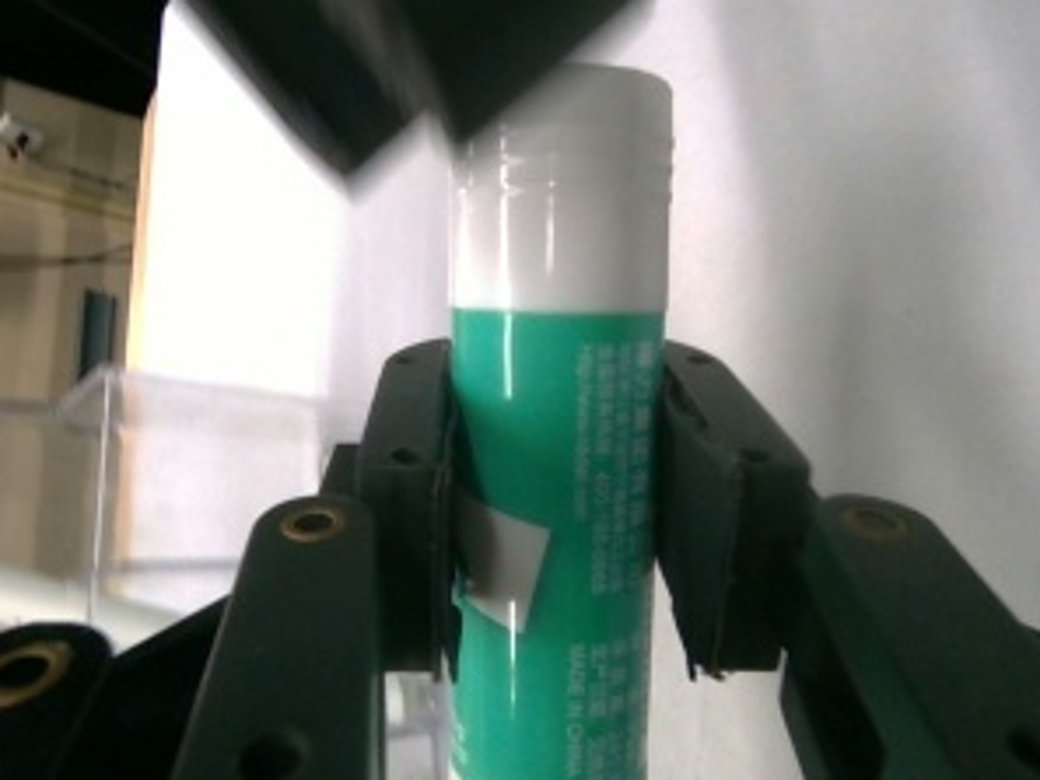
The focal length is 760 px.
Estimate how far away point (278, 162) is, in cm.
32.6
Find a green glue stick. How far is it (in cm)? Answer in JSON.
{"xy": [565, 169], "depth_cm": 7.2}
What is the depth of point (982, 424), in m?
0.113
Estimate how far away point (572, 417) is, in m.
0.074
